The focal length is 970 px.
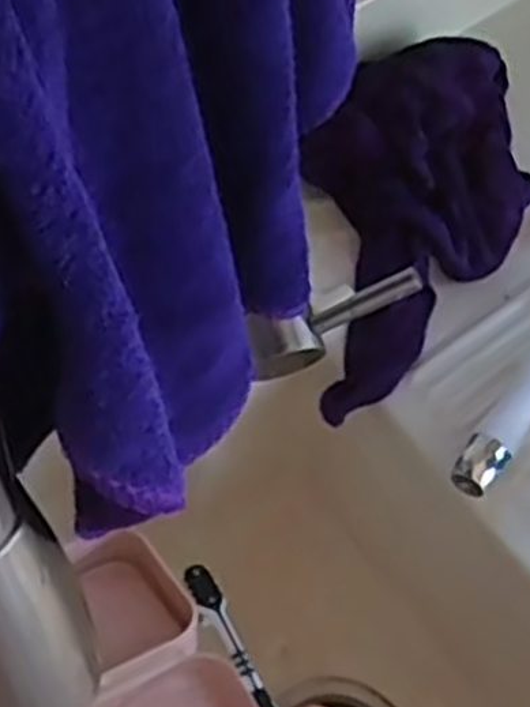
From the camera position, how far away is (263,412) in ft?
2.26

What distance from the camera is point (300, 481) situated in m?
0.68

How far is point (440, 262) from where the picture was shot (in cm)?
55.0

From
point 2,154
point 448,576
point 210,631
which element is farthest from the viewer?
point 448,576

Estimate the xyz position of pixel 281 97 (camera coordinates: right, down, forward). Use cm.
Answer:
(0.4, -6.1, 23.8)

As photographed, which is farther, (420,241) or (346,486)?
(346,486)

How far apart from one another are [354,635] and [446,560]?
84mm

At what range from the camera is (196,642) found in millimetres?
448

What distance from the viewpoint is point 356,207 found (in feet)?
1.82

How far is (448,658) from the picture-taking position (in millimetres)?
623

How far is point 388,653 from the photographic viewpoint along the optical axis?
2.106ft

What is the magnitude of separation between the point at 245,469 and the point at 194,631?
9.75 inches

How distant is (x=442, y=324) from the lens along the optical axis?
1.819 feet

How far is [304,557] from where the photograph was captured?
0.67 metres

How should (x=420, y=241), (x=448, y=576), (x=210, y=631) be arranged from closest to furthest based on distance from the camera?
(x=210, y=631)
(x=420, y=241)
(x=448, y=576)

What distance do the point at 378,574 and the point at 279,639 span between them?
85 millimetres

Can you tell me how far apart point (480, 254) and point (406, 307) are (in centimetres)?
5.3

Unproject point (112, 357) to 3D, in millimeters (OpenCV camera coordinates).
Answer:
(-24, 1, 155)

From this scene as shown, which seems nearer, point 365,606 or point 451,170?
point 451,170

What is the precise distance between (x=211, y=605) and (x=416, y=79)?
12.06 inches

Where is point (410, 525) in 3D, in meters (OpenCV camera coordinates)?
(0.098, 0.115, 0.643)

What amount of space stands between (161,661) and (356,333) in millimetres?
215

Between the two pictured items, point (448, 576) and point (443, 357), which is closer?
point (443, 357)
